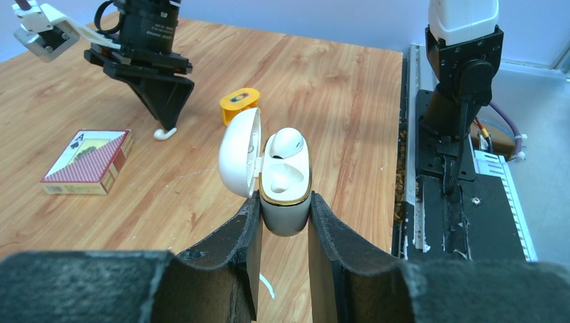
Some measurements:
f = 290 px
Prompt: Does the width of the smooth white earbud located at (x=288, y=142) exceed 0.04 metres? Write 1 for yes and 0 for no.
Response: 0

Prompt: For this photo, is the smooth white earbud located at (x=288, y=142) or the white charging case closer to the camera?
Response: The white charging case

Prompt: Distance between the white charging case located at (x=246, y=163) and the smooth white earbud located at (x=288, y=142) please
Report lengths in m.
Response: ~0.03 metres

